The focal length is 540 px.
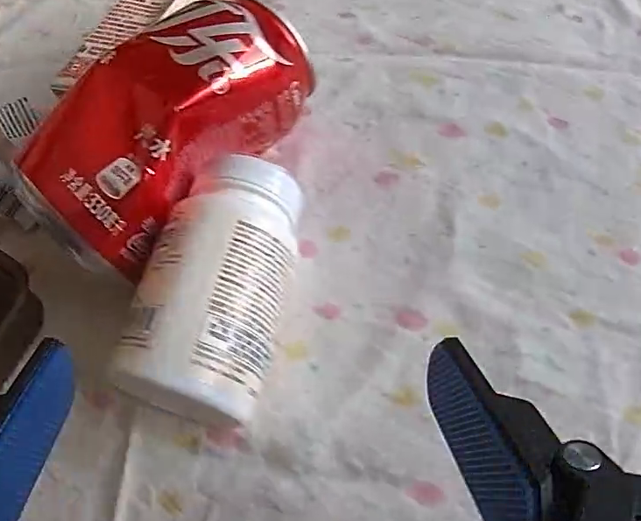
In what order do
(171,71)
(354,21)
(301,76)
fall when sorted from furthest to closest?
(354,21), (301,76), (171,71)

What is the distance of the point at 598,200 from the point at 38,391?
7.87 inches

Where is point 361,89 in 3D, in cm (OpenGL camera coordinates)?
(2.0, 7.7, -23.7)

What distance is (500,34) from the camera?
24.4 centimetres

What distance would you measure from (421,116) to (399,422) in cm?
12.9

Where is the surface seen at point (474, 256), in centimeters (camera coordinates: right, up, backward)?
(5.6, 0.1, -19.1)

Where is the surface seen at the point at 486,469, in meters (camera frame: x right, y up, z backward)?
(0.029, -0.036, -0.086)

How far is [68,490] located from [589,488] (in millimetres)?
169

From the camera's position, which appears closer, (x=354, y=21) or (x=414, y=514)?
(x=414, y=514)

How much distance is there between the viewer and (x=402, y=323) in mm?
183

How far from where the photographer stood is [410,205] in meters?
0.205

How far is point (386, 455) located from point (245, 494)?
4.6cm

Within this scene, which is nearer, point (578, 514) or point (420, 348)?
point (578, 514)

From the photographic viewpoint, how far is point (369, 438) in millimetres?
166

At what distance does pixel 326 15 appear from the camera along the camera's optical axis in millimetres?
268

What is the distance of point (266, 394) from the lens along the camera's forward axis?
177 mm

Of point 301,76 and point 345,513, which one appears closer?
point 345,513

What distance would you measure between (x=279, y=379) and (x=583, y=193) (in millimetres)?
137

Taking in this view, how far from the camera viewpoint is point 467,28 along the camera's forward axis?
0.249 metres

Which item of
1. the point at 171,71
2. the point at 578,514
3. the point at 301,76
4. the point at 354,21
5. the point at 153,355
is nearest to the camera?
the point at 578,514

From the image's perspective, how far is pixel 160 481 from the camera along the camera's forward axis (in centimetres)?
16.6

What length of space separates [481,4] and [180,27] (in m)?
0.171

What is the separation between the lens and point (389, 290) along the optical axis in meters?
0.190
